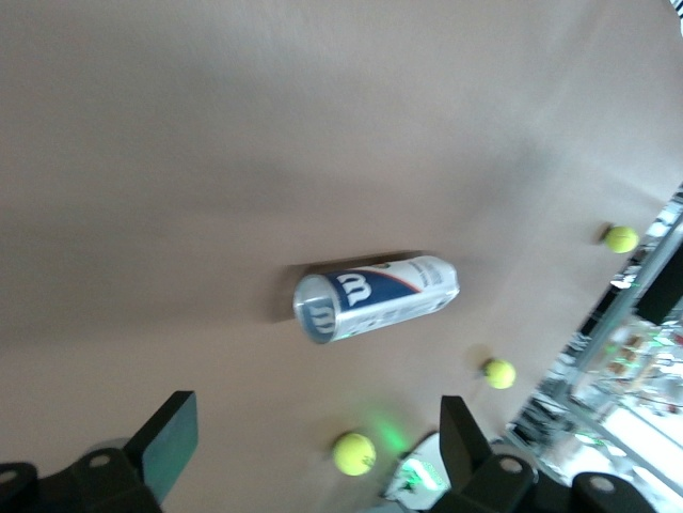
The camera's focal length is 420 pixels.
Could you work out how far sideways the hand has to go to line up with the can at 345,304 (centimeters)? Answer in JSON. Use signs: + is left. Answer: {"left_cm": -1.0}
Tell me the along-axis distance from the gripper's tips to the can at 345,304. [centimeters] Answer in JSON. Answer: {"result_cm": 26.3}
